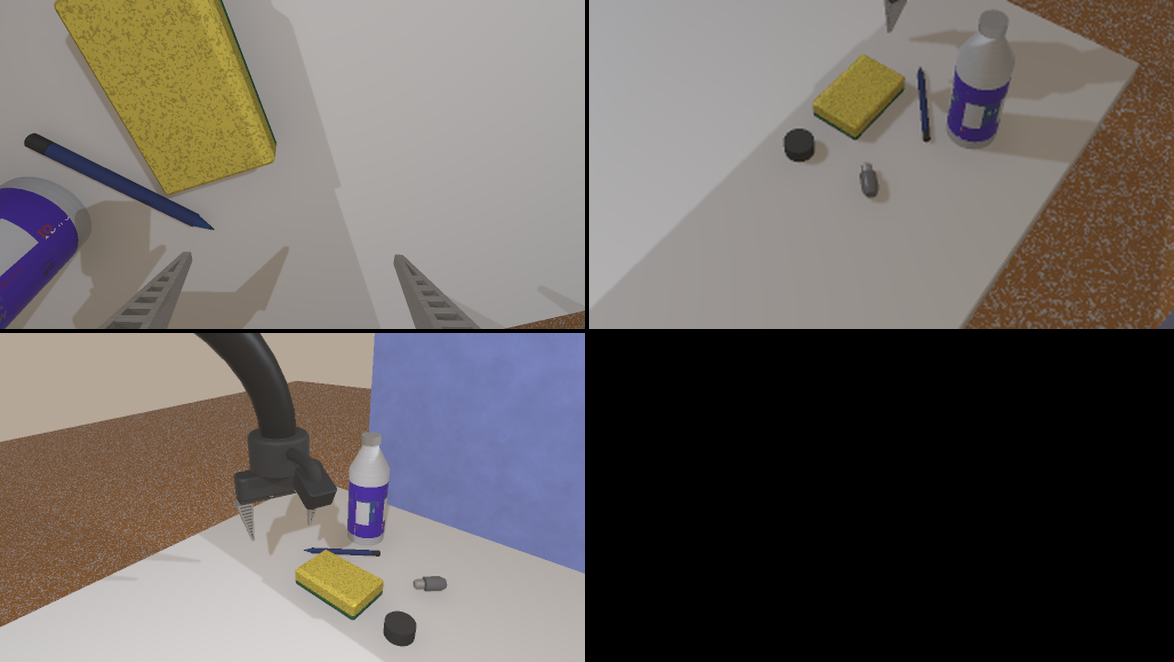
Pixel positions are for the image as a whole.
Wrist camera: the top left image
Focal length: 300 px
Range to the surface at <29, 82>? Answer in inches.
Approximately 6.8in.
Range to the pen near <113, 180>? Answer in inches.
Approximately 7.5in.
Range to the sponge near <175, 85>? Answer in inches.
Approximately 5.8in.
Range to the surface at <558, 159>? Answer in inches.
Approximately 7.7in.
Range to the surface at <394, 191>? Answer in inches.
Approximately 8.1in.
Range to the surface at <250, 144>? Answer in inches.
Approximately 6.4in.
